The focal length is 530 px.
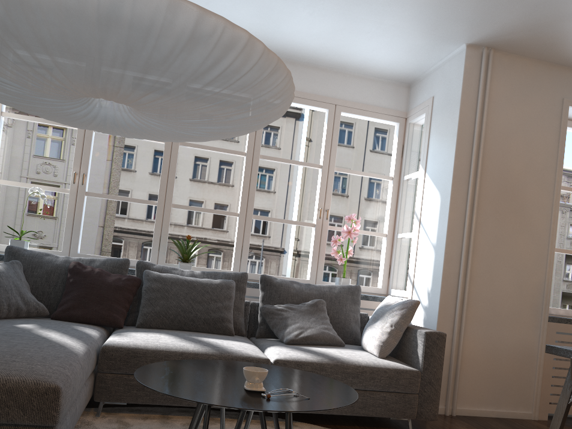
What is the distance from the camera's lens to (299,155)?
58.7 metres

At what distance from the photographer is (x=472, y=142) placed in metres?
4.08

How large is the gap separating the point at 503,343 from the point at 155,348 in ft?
8.68

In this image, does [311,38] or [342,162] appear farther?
[342,162]

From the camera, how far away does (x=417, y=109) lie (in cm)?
481

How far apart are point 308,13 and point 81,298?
2547 mm

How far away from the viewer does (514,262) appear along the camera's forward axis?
4.07 m

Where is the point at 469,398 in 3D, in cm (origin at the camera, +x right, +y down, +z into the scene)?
(139, 138, 390)

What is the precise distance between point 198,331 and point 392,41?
2.64m

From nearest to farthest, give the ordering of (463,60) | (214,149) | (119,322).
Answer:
(119,322)
(463,60)
(214,149)

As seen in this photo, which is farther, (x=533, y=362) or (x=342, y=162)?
(x=342, y=162)

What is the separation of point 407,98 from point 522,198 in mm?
1497

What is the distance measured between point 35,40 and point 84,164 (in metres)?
2.87

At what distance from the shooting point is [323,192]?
188 inches

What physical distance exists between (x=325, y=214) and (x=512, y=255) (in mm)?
1587

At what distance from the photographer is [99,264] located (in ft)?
12.2

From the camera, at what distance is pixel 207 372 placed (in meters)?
2.07

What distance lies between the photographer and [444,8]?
3.68 meters

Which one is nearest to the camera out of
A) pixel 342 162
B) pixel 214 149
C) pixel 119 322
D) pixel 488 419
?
pixel 119 322

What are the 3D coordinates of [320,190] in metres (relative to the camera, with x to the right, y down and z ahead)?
(0.31, -0.21, 4.77)

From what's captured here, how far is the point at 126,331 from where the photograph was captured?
3.26m

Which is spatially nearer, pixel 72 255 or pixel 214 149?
pixel 72 255

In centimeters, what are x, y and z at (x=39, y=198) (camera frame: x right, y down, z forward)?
(-2646, -166, 5773)
